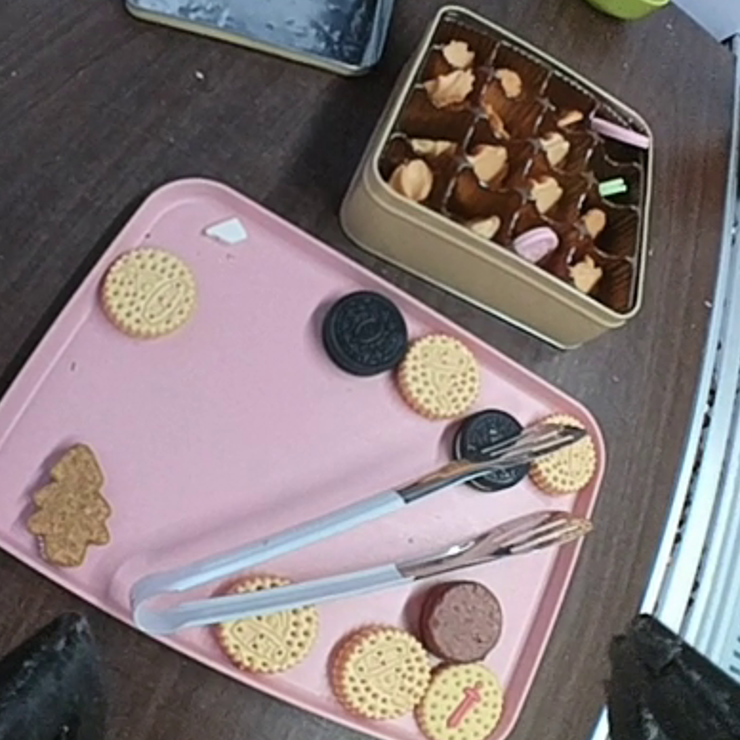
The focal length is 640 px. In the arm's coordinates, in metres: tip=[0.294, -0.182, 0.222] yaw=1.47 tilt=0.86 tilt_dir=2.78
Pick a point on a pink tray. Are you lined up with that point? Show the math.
Pink tray: pixel (229, 431)
Where the gripper would land if lowered straight down: (232, 605)
Gap right in the picture ~ -0.002 m
Gap up in the picture ~ 0.084 m
Picture right, in the arm's axes = (cos(yaw), sin(yaw)) = (cos(1.47), sin(1.47)) = (0.101, 0.995)
Picture up, in the arm's axes = (-sin(yaw), cos(yaw)) = (-0.995, 0.101)
Move = gap right * picture right + gap up * picture up = -0.002 * (0.101, 0.995) + 0.084 * (-0.995, 0.101) = (-0.084, 0.006) m
Goal = tip + move = (0.294, -0.182) + (-0.084, 0.006) = (0.210, -0.176) m
Distance to move = sqrt((-0.084)**2 + 0.006**2) = 0.084 m
Lined up (within 0.02 m)? 0.084 >= 0.02, so no
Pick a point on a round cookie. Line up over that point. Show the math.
Round cookie: pixel (149, 288)
Where the gripper would land if lowered straight down: (232, 605)
Gap right in the picture ~ -0.049 m
Gap up in the picture ~ 0.150 m
Picture right, in the arm's axes = (cos(yaw), sin(yaw)) = (cos(1.47), sin(1.47)) = (0.101, 0.995)
Picture up, in the arm's axes = (-sin(yaw), cos(yaw)) = (-0.995, 0.101)
Move = gap right * picture right + gap up * picture up = -0.049 * (0.101, 0.995) + 0.150 * (-0.995, 0.101) = (-0.154, -0.034) m
Goal = tip + move = (0.294, -0.182) + (-0.154, -0.034) = (0.140, -0.216) m
Distance to move = sqrt((-0.154)**2 + (-0.034)**2) = 0.158 m
Lined up before moving (within 0.02 m)? 0.158 >= 0.02, so no
